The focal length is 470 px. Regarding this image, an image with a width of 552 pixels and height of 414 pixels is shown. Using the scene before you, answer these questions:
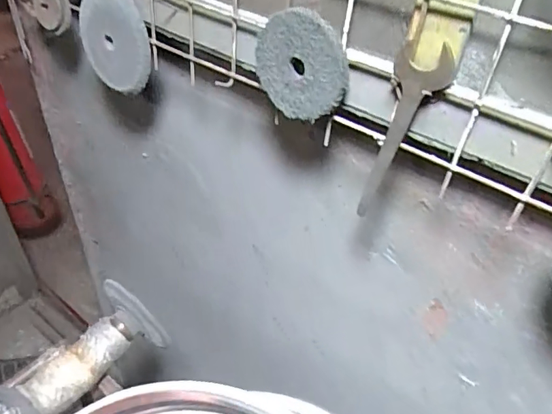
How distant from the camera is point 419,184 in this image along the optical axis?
445 mm

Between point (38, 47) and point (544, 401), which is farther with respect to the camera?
point (38, 47)

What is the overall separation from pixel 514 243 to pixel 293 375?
1.354ft

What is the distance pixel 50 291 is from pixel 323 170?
136.3 centimetres

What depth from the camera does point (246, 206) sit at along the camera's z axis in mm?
642

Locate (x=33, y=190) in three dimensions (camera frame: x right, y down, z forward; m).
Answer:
(-0.722, -0.048, 1.399)

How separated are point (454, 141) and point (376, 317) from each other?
0.981 ft

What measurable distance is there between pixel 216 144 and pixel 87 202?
403 mm

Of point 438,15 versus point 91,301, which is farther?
point 91,301

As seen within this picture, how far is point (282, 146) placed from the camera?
1.774ft

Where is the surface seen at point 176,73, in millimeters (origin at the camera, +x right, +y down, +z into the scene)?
(-124, -168, 591)

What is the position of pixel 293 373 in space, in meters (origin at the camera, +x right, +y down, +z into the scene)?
(0.026, 0.254, 0.705)

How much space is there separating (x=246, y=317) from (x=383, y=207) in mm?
347

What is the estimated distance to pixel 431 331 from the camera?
531mm

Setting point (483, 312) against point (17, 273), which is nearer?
point (483, 312)

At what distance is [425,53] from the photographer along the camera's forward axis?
0.34 m

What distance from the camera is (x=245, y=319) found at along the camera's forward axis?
29.22 inches

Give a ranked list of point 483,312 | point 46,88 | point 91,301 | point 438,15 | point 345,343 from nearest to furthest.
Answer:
1. point 438,15
2. point 483,312
3. point 345,343
4. point 46,88
5. point 91,301

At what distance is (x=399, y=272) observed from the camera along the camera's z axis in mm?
524

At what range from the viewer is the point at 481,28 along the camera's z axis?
1.033 feet

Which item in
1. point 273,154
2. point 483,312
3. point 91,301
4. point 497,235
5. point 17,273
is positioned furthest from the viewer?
point 91,301

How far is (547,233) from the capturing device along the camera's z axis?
15.41 inches

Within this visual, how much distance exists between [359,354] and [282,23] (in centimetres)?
44.4
